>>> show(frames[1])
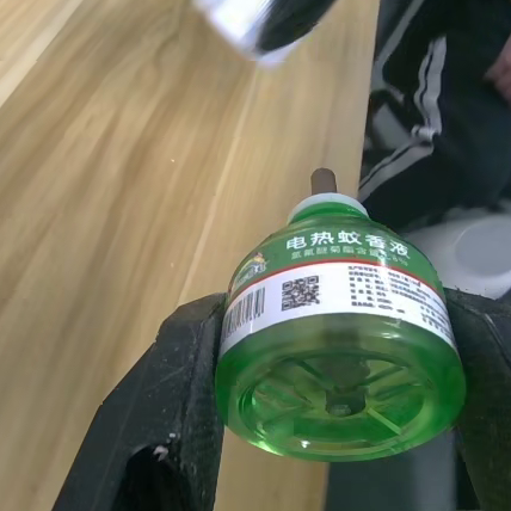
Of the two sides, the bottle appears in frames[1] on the right.
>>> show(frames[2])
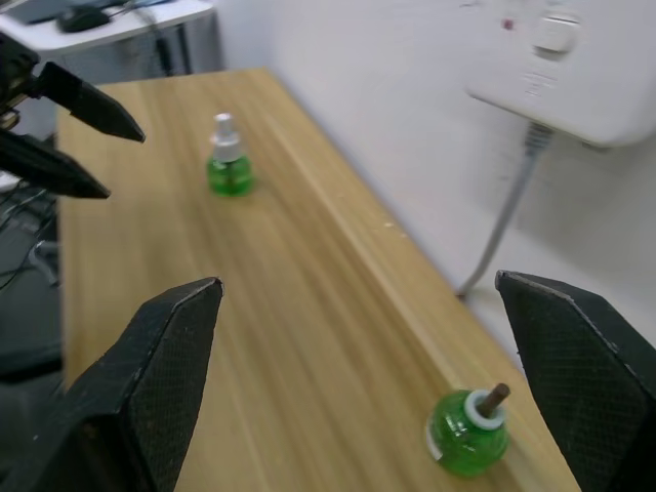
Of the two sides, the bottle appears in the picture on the left.
